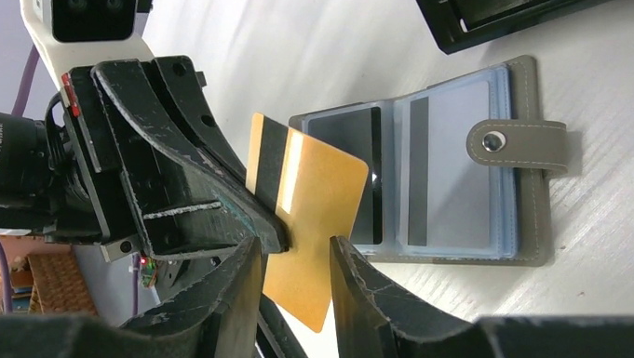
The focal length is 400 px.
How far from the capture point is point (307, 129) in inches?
11.04

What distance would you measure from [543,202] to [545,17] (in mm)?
81

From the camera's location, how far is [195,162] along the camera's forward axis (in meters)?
0.178

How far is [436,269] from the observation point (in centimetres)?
22.7

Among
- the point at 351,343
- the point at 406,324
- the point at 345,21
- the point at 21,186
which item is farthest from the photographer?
the point at 345,21

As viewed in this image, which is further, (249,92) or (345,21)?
(249,92)

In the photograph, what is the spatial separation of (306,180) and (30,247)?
30.98 inches

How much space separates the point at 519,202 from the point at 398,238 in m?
0.068

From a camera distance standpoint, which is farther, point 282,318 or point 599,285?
point 282,318

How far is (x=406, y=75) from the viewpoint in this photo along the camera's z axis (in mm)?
260

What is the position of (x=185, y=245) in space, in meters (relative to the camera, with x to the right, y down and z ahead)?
(-0.068, 0.034, 0.203)

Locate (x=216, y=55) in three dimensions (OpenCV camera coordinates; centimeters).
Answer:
(-11.1, -13.5, 44.3)

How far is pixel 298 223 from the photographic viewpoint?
161mm

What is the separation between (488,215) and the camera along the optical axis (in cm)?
19.9

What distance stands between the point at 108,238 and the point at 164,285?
0.292 meters

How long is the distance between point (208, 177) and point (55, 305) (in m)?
0.610

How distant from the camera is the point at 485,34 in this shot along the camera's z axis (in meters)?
0.193

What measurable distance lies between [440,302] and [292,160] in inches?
5.05

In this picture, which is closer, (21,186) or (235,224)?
(235,224)

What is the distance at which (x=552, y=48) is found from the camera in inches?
7.90

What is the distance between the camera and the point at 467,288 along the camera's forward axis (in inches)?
8.39

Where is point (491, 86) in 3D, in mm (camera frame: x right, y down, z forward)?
(87, -46, 207)

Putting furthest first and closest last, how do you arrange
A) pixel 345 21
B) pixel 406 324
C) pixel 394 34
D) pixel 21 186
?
pixel 345 21 > pixel 394 34 > pixel 21 186 > pixel 406 324
